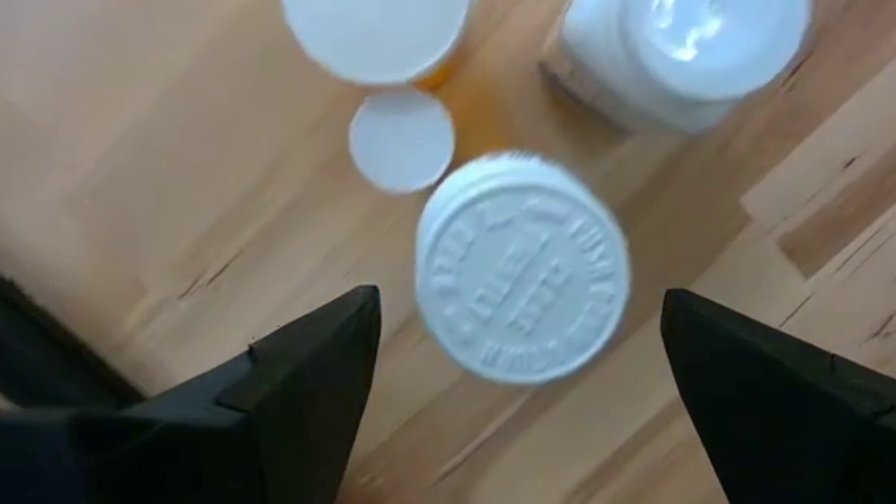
### If the white bottle located at (696, 22) tows the white-capped bottle located at (520, 286) behind it, which way is the pair heading in the image, left or right? Return JSON.
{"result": "right"}

### If the small white cap located at (399, 136) slides left in the image, does the sideways gap between it and the white bottle located at (696, 22) get smaller? Return JSON.
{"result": "no"}

### If your eyes travel up the frame, which of the white bottle located at (696, 22) or the white-capped bottle located at (520, 286) is the final one they meet? Return JSON.
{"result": "the white bottle"}

